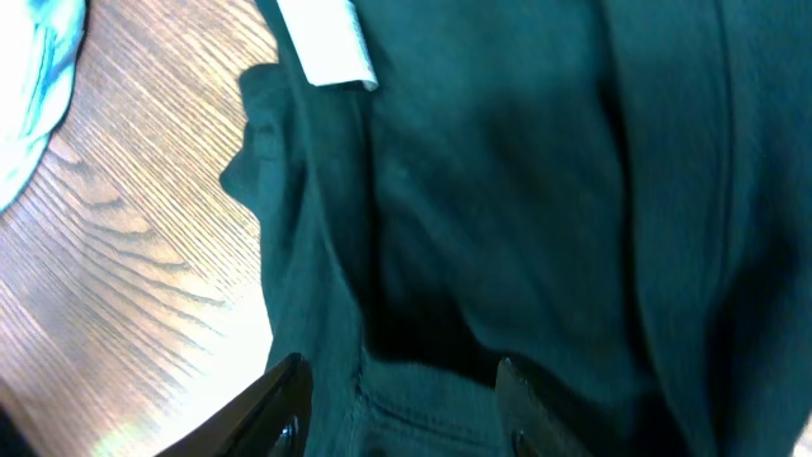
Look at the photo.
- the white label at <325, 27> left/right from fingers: left 1.3 inches
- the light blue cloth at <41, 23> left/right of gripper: left
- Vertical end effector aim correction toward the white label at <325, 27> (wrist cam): up
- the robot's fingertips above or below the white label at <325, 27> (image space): below
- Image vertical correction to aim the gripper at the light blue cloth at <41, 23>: up
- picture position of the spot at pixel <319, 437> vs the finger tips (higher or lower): lower
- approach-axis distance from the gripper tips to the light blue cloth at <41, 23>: 7.2 inches
